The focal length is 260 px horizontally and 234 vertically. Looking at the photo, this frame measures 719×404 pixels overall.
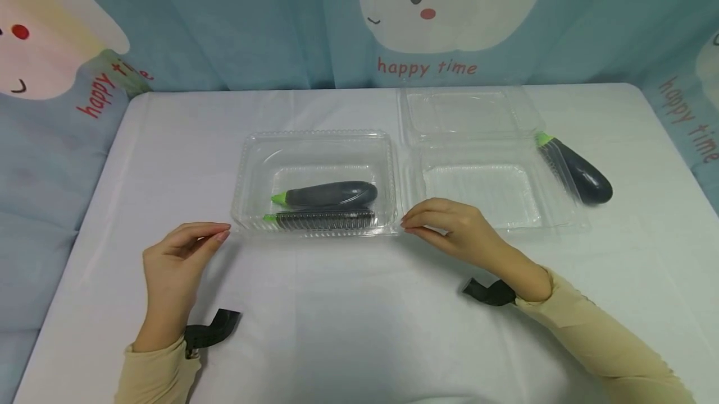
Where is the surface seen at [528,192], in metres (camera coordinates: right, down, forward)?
(0.267, -0.018, 0.431)

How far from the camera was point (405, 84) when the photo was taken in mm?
493

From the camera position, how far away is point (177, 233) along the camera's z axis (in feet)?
0.936

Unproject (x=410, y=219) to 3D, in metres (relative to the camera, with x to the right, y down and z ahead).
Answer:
(0.052, 0.023, 0.309)

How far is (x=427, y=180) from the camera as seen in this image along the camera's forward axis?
0.439 m

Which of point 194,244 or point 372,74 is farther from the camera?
point 372,74

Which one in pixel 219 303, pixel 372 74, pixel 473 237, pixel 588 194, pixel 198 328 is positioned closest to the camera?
pixel 473 237

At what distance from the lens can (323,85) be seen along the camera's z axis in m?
0.510

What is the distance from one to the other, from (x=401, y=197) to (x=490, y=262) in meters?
0.186

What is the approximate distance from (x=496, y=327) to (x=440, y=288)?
0.294 feet

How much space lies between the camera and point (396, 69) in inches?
18.79

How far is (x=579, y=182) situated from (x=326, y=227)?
16.03 inches

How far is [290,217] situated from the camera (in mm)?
407

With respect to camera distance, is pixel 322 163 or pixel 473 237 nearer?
pixel 473 237

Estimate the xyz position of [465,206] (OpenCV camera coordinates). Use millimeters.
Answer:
(108, 6, 285)

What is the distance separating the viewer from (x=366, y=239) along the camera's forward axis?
1.321 feet

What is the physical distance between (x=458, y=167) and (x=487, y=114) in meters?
0.148

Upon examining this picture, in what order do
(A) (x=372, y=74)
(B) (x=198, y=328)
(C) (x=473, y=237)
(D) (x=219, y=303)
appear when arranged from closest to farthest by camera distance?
(C) (x=473, y=237)
(B) (x=198, y=328)
(D) (x=219, y=303)
(A) (x=372, y=74)

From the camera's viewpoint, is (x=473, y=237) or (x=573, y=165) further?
(x=573, y=165)

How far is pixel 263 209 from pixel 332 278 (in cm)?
15.9

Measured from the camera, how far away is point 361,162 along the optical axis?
44.5cm

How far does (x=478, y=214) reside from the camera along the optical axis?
286 mm

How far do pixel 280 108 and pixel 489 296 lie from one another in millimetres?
491
